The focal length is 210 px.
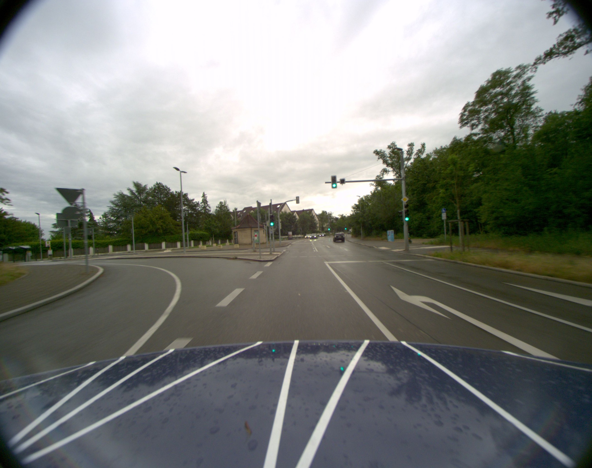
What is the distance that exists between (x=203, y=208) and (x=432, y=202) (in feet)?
159

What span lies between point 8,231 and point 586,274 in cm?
6558

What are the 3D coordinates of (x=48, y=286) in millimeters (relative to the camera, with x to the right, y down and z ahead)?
(-8733, 1755, 7293)

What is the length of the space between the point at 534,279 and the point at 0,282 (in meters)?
17.9

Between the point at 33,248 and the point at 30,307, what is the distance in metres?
48.4

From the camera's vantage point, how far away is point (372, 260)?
12.2 metres

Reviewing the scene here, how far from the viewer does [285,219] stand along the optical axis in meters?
70.6

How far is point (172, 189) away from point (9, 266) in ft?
195

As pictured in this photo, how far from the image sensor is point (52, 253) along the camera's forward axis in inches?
1444

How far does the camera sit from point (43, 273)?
1019cm

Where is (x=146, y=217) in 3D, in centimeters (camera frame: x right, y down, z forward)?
(-3044, -384, 4215)

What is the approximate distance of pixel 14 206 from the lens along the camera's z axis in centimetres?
1557

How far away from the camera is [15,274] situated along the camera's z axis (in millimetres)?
8375

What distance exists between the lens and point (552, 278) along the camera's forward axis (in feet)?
20.4

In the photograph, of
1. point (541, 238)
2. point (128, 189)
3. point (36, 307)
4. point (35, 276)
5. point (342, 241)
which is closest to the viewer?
point (36, 307)

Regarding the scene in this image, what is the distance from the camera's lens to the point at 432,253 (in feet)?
40.1

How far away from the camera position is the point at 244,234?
3137cm

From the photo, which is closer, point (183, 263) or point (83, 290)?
point (83, 290)

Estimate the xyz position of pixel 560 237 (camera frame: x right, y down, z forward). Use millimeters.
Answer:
(14266, 49, 11263)

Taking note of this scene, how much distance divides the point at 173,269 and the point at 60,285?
4.08 m

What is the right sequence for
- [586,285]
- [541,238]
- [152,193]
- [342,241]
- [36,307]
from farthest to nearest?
[152,193]
[342,241]
[541,238]
[586,285]
[36,307]

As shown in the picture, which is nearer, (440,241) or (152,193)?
(440,241)

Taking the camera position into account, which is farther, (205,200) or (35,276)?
(205,200)
